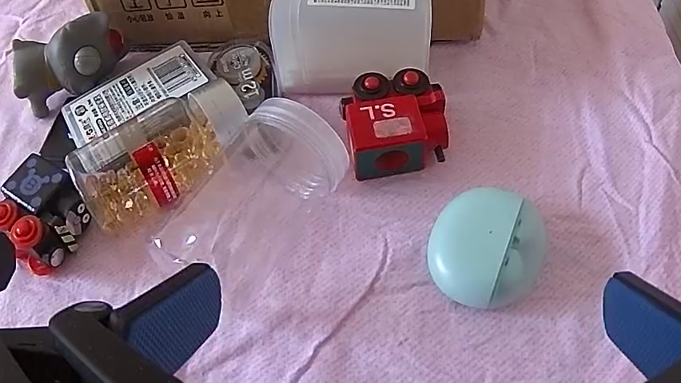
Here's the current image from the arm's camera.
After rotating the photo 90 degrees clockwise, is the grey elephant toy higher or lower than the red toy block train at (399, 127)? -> higher
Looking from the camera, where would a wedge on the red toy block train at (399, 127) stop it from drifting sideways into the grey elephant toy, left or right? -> left
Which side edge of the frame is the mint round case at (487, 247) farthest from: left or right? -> left
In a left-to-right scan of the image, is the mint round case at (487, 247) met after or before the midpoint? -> after
